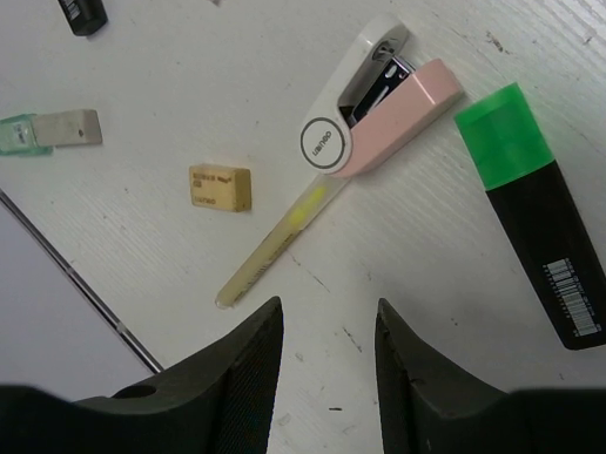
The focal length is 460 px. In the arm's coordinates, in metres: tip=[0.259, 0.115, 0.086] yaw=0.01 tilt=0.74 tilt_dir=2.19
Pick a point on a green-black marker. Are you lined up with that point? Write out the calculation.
Green-black marker: at (518, 168)
Spot straight below the gripper: (411, 249)
Error right in the picture ~ 0.045 m
Error up in the picture ~ 0.042 m
Picture right, in the arm's axes = (cos(yaw), sin(yaw)) = (cos(0.01), sin(0.01)) = (1.000, 0.010)
Picture up, in the arm's axes = (-sin(yaw), cos(yaw)) = (-0.010, 1.000)
Move = error right * picture right + error up * picture up = 0.045 * (1.000, 0.010) + 0.042 * (-0.010, 1.000) = (0.045, 0.042) m
New position = tip + move = (0.259, 0.115) + (0.045, 0.042) = (0.304, 0.157) m
Distance to move = sqrt(0.045**2 + 0.042**2) = 0.062 m
Lined up (within 0.02 m)? 0.062 >= 0.02, so no
